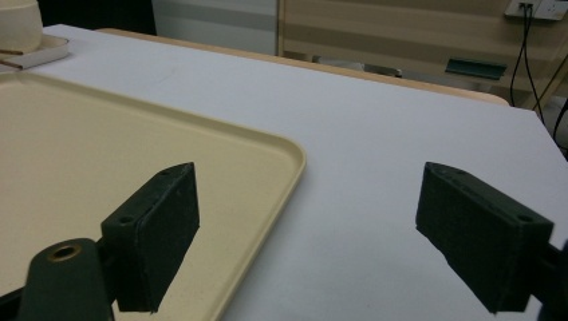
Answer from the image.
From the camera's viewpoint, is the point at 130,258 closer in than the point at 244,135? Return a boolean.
True
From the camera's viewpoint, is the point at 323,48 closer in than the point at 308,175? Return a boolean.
False
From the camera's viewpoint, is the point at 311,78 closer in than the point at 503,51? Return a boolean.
True
